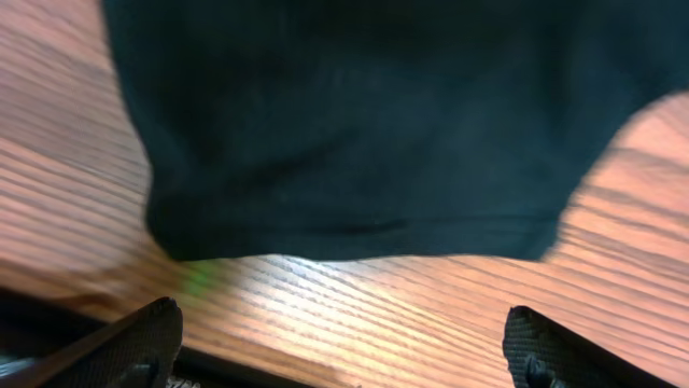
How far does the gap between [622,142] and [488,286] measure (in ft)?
0.250

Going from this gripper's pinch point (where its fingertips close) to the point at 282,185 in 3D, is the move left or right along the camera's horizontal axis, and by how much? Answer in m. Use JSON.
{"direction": "left", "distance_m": 0.022}

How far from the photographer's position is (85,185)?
0.128m

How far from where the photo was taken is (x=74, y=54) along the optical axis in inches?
4.11

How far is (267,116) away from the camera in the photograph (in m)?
0.115

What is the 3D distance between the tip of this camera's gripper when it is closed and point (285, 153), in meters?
0.058

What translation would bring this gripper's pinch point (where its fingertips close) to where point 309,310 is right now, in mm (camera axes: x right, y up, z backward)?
(-16, -20, -68)

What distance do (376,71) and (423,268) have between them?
85 mm

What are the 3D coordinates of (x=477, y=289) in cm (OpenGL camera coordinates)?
(5.9, -4.2, -15.7)

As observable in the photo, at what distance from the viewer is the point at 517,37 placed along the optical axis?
102 millimetres

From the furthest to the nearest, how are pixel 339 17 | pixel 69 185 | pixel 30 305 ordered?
pixel 30 305 → pixel 69 185 → pixel 339 17

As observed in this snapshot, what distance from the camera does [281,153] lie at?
0.399ft

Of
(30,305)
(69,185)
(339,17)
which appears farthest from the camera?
(30,305)

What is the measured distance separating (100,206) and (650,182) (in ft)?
0.682

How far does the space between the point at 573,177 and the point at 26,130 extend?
19.2cm

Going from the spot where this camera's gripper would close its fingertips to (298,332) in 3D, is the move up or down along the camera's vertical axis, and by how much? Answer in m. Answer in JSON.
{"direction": "down", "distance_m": 0.034}

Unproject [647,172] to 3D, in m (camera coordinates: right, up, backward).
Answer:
(0.110, 0.008, -0.126)

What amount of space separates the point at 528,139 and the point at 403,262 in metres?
0.067

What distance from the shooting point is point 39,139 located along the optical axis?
11.9 centimetres

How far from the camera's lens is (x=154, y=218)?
136mm

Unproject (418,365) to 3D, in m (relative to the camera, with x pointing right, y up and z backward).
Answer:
(0.039, -0.092, -0.187)

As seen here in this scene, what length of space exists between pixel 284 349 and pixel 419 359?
7.1 centimetres

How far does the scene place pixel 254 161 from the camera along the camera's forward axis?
12.3 cm

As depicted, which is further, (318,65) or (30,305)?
(30,305)

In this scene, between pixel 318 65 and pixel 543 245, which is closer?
pixel 318 65

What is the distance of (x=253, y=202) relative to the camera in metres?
0.132

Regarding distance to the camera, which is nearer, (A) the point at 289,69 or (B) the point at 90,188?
(A) the point at 289,69
